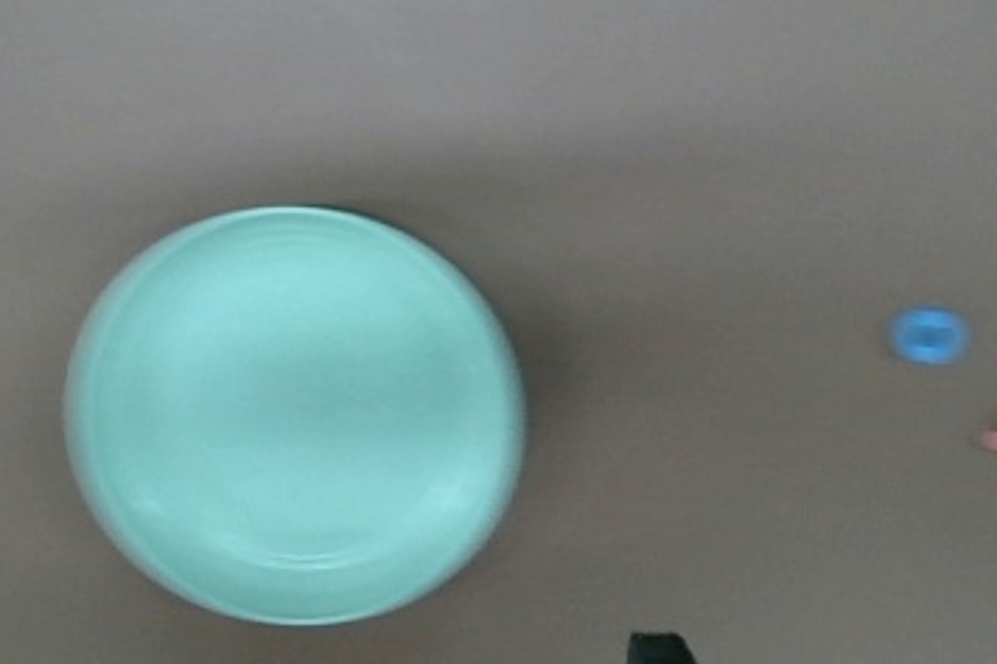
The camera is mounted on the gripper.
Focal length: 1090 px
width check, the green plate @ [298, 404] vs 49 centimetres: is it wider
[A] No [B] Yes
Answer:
[A]
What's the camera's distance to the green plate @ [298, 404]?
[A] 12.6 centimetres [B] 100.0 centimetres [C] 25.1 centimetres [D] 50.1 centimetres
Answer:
[D]
